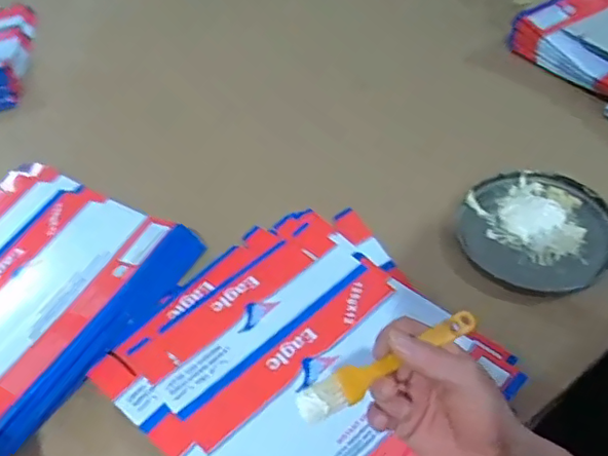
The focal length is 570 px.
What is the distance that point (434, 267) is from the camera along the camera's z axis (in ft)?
2.109

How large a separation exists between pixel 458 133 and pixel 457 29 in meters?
0.269

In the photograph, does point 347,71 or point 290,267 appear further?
point 347,71

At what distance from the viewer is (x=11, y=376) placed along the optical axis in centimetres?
53.8

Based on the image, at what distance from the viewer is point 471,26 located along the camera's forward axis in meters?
1.017

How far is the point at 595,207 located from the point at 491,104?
0.212 metres

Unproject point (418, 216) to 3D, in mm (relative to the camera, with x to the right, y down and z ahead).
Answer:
(215, -22, 1068)

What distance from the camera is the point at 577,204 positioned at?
642mm

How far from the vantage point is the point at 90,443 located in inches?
20.48

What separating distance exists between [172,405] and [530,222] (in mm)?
419

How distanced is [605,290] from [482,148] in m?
0.360

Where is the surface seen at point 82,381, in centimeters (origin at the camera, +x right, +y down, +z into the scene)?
(-20.8, 14.5, 55.3)

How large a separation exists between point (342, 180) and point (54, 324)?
2.076ft

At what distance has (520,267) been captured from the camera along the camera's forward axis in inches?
23.49

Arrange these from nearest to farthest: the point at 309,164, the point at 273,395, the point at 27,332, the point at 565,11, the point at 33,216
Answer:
the point at 273,395, the point at 27,332, the point at 33,216, the point at 565,11, the point at 309,164

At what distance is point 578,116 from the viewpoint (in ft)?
2.455

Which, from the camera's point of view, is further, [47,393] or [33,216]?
[33,216]

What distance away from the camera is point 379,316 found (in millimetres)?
567

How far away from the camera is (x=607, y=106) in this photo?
0.739 meters

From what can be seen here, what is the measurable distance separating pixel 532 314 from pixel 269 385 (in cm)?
27.3

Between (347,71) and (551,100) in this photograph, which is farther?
(347,71)

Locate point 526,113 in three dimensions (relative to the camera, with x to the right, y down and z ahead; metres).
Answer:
(0.302, -0.155, 0.767)

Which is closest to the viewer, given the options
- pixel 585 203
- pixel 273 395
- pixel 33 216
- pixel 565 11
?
pixel 273 395
